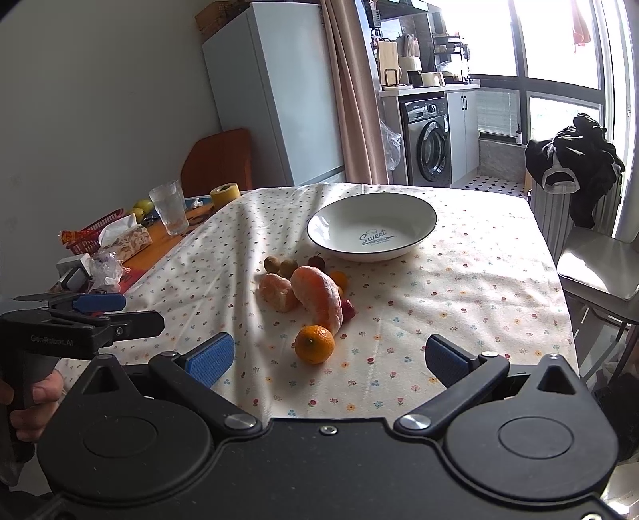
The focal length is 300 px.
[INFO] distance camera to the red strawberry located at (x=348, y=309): 33.8 cm
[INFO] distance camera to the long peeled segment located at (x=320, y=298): 32.9 cm
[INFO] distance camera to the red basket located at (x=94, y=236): 63.8 cm
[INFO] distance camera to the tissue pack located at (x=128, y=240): 62.7 cm
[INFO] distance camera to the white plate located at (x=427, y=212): 46.5 cm
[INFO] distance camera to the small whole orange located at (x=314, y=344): 28.6 cm
